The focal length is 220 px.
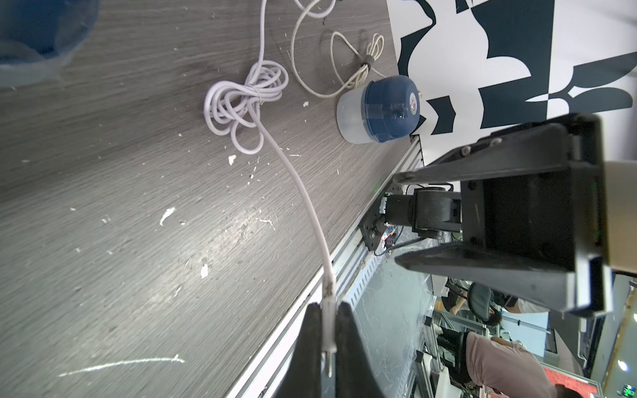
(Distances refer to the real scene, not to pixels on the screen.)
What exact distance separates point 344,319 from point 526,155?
11.5 cm

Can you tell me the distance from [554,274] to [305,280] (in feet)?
0.86

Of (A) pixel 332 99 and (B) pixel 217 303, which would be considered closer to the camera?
(B) pixel 217 303

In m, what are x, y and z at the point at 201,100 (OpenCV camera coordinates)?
(-0.114, -0.079, 0.207)

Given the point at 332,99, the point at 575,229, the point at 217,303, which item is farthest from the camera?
the point at 332,99

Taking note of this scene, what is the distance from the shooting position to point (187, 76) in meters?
0.20

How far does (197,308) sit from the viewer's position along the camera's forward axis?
0.672 ft

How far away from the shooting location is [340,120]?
1.199 feet

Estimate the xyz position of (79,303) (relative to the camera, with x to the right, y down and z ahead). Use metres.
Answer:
(-0.163, 0.070, 0.148)

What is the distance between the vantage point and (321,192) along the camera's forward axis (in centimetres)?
34.0

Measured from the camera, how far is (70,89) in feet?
0.47

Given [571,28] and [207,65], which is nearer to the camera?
[207,65]

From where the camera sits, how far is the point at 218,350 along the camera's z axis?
0.725 ft

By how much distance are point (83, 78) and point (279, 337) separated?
29.6cm

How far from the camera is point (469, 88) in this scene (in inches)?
22.41

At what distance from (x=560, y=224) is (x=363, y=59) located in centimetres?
41.7

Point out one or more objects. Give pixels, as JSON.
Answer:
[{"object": "white cable", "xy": [311, 214]}]

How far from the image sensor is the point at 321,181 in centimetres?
34.1
